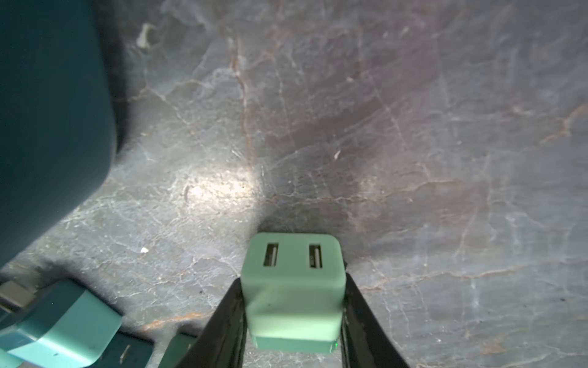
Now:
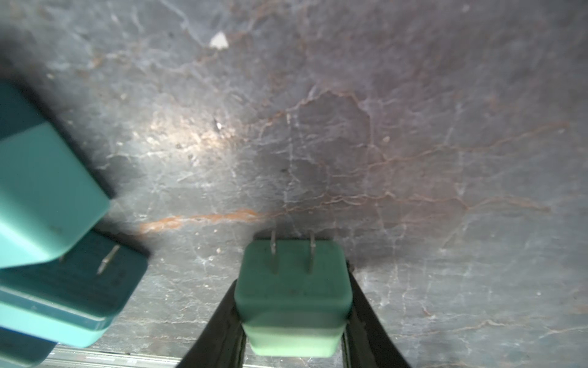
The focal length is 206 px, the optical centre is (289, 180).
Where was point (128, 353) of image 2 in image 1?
out of view
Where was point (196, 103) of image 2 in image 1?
[146, 270]
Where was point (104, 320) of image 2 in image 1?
out of view
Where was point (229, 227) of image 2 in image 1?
[189, 321]
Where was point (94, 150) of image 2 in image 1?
[108, 296]
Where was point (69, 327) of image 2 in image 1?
out of view
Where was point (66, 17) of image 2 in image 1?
[84, 252]
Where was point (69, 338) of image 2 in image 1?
out of view
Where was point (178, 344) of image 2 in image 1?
out of view
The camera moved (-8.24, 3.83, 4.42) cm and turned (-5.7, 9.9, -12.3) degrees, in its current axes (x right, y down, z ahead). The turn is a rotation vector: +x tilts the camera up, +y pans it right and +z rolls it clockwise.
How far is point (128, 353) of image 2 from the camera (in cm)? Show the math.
In image 1: out of view, so can't triangulate
Depth ≈ 17.2 cm
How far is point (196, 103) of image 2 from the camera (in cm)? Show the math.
In image 1: (146, 270)
Lens distortion: small
With the camera's turn undone = (146, 270) rotated by (5.7, -9.9, 12.3) degrees = (75, 219)
Parallax in x = 75 - 196 = -121 px
Pixels from centre = 75 - 289 = -214 px
Depth = (focal length × move right - pixels from centre × move ahead) / parallax = (206 × (-8.24) - (-214) × 4.42) / (-121) = (-1697.44 - (-945.88)) / (-121) = -751.56 / (-121) = 6.2 cm
